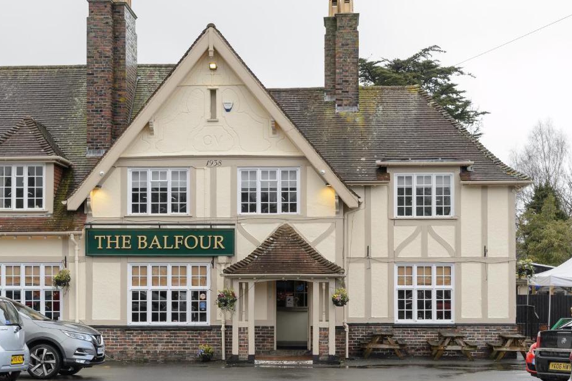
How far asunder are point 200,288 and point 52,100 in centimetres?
791

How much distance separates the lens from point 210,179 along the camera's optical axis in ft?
78.8

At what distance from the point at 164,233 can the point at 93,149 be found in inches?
142

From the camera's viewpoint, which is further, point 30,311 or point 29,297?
point 29,297

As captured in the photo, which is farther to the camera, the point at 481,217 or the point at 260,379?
the point at 481,217

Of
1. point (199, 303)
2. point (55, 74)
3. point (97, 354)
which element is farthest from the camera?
point (55, 74)

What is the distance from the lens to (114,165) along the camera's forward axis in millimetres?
23841

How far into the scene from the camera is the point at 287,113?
1068 inches

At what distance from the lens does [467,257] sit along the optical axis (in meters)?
24.8

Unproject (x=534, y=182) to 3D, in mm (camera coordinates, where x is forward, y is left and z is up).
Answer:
(62894, -17318, 523)

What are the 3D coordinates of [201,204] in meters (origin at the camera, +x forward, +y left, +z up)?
(23.98, 2.25, -0.38)

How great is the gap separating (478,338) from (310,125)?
25.3ft

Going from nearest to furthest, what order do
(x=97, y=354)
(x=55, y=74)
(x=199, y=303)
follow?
(x=97, y=354) → (x=199, y=303) → (x=55, y=74)

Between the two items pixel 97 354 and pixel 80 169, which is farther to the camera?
pixel 80 169

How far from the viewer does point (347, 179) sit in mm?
24720

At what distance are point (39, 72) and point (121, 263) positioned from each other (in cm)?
790

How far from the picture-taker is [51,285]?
2401cm

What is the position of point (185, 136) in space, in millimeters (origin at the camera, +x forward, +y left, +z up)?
(23947, 2679, 1431)

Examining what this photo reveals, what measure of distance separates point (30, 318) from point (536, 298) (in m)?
18.8

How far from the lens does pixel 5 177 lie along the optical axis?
24.2 metres

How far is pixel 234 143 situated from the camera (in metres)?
23.9

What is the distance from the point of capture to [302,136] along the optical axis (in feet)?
76.2

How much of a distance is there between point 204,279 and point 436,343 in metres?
6.48
